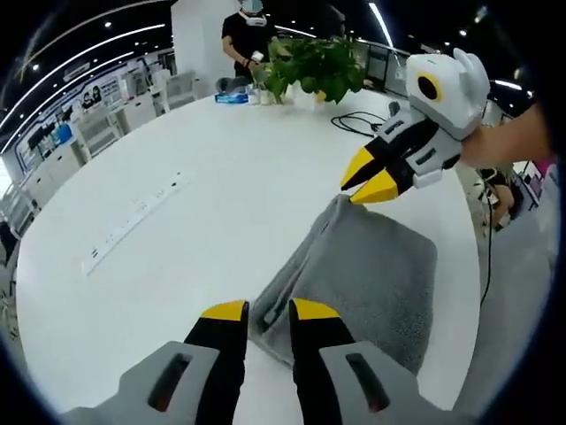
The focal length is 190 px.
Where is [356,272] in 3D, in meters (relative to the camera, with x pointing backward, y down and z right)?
(-0.161, 0.053, 0.075)

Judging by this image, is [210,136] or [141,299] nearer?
[141,299]

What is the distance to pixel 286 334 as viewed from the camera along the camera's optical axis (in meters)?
0.126

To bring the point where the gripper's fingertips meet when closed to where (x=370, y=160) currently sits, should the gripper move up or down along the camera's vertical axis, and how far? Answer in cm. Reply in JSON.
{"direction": "up", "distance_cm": 10.8}

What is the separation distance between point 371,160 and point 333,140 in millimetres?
301

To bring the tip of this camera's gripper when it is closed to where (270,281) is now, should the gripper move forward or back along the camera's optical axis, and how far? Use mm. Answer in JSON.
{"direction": "forward", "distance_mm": 75}

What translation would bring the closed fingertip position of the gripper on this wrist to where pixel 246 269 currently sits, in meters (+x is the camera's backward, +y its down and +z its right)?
(-0.084, 0.011, -0.033)

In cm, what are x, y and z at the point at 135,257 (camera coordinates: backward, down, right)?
(-20.9, 5.9, -20.4)

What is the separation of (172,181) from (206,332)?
0.328 metres

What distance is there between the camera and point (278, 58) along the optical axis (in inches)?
18.10

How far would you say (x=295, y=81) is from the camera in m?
0.489

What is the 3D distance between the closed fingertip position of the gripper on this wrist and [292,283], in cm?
3.8

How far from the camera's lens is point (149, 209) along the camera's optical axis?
0.271 meters

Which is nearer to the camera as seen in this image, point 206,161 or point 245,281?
point 245,281

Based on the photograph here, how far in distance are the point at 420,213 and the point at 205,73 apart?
298.4 centimetres

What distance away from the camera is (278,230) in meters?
0.247

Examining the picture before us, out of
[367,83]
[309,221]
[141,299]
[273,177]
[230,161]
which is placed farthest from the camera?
[367,83]

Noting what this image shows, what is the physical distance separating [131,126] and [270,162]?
2.407m

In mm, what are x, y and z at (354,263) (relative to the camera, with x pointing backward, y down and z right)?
(-167, 45, 74)

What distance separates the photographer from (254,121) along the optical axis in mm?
512

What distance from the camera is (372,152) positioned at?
6.84 inches

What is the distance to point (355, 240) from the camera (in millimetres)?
183

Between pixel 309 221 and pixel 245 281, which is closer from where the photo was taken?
pixel 245 281

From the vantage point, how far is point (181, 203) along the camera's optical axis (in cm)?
28.0

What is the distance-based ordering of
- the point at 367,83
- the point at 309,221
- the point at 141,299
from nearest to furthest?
the point at 141,299
the point at 309,221
the point at 367,83

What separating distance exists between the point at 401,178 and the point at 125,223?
1.310ft

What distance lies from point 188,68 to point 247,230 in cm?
331.0
